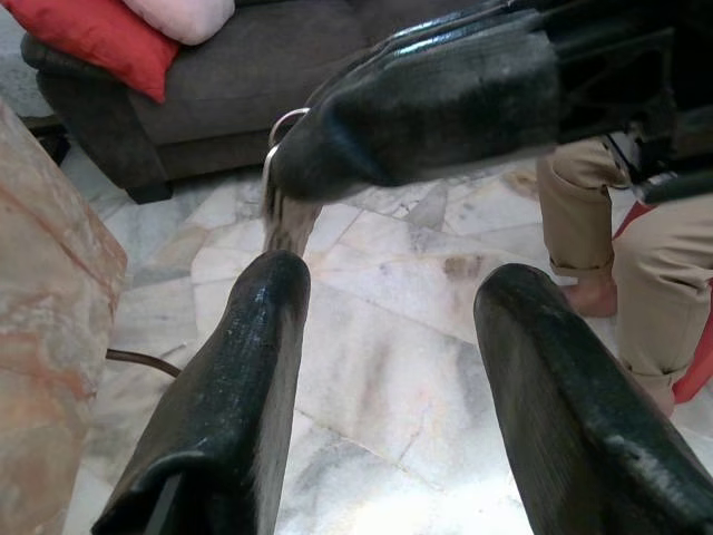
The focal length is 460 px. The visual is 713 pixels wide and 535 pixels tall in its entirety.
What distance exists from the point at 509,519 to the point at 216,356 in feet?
2.739

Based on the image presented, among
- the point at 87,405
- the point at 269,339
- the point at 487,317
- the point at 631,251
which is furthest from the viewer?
the point at 87,405

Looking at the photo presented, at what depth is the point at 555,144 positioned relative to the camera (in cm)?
8.3

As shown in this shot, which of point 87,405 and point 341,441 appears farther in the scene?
point 341,441

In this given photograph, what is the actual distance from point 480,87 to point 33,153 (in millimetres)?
910

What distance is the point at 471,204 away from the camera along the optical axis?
4.197 feet

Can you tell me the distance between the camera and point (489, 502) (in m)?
0.759

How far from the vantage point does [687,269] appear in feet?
1.851

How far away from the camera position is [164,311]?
3.748 ft

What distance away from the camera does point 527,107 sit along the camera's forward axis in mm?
78

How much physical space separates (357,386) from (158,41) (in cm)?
101.7

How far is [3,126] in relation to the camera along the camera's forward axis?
71.3 centimetres

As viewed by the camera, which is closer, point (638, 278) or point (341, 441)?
point (638, 278)

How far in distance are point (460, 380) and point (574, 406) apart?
90.0 cm

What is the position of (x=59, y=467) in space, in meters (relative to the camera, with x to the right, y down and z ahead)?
(-0.423, 0.286, 0.634)

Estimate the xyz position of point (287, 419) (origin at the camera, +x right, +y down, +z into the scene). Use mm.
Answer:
(-12, 27, 78)

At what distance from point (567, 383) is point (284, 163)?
73mm

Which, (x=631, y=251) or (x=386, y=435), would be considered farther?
(x=386, y=435)

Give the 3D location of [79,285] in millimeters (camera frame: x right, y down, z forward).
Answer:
(-490, 35, 786)

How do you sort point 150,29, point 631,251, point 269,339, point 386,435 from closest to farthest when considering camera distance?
point 269,339 → point 631,251 → point 386,435 → point 150,29

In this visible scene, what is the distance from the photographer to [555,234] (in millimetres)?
862

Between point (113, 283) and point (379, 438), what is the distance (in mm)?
603

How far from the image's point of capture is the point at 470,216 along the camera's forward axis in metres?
1.244
